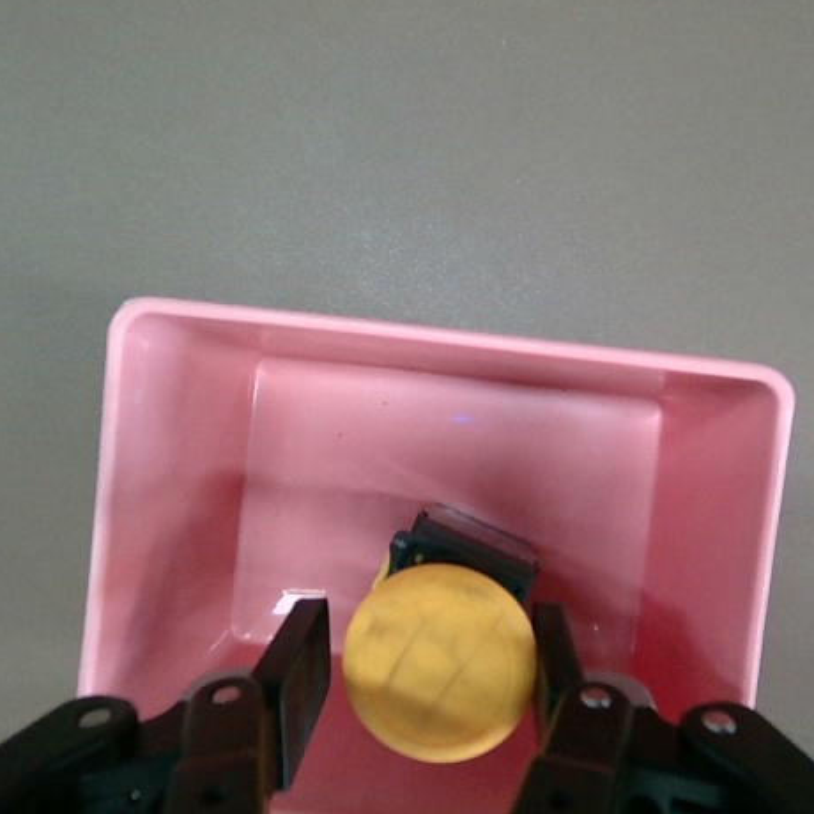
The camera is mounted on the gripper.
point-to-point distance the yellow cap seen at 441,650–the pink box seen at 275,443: 4.1 inches
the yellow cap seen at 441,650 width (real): 1.5 inches
